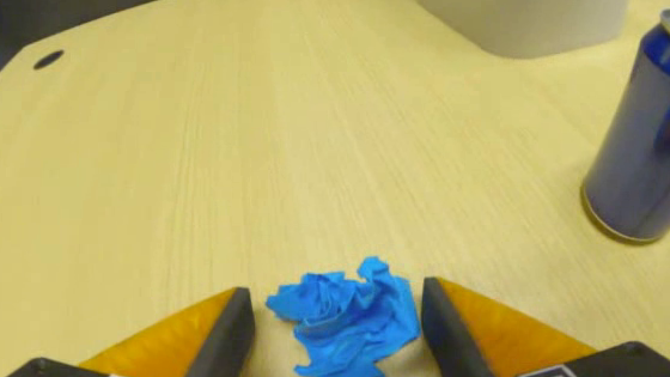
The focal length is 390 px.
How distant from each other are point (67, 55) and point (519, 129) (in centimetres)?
60.6

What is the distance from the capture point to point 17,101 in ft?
1.224

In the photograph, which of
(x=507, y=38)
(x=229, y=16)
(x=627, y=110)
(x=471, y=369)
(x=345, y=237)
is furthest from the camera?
(x=229, y=16)

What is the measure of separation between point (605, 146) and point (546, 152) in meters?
0.058

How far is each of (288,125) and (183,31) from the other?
0.932ft

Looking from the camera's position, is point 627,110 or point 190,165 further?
point 190,165

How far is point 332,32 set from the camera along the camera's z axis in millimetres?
368

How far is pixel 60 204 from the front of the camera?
9.35 inches

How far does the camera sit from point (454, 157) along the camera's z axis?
0.230m

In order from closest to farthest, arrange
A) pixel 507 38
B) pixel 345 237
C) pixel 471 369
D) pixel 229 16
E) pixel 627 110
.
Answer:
1. pixel 471 369
2. pixel 627 110
3. pixel 345 237
4. pixel 507 38
5. pixel 229 16

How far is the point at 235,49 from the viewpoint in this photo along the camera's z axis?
0.366 meters

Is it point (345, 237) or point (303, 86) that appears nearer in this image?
point (345, 237)

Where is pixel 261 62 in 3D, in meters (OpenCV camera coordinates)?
(-0.070, -0.134, 0.340)

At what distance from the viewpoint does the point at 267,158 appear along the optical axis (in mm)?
248

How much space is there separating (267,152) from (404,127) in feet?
0.313

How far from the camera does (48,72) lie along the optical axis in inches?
16.47

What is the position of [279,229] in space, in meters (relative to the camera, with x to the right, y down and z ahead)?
(-0.030, 0.026, 0.209)

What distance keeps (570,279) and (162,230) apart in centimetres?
22.9

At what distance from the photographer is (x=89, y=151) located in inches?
10.91

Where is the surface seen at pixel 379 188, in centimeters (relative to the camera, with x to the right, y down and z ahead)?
(2.6, 0.0, 22.1)

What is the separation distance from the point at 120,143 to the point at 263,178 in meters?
0.143

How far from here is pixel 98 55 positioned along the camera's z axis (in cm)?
42.1

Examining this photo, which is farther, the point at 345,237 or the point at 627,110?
the point at 345,237
